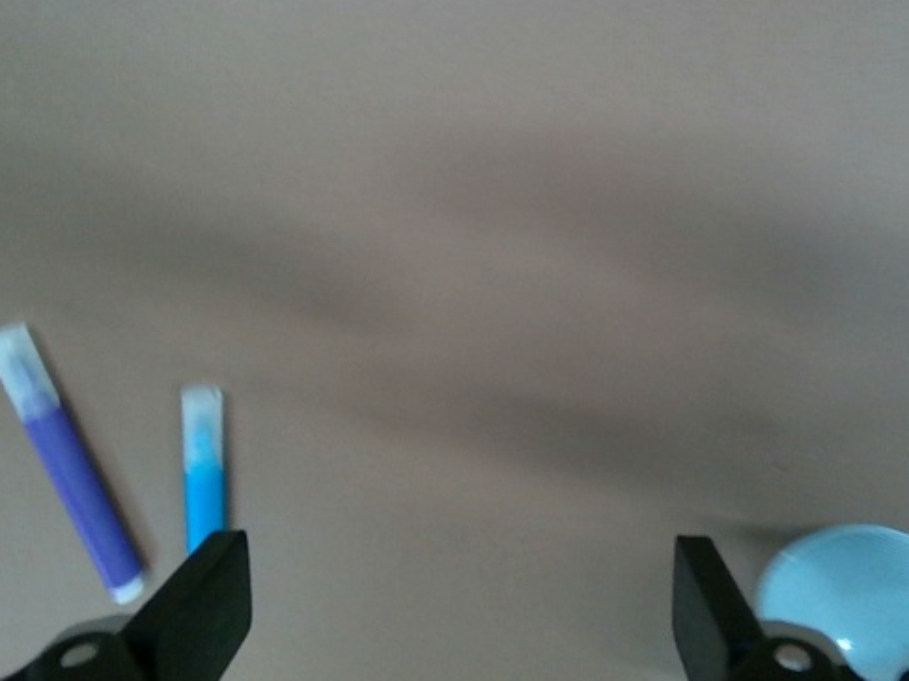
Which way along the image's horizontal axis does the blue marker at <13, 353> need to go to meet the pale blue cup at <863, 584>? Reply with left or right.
Right.
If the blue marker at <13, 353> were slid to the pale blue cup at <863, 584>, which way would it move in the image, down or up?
Down.
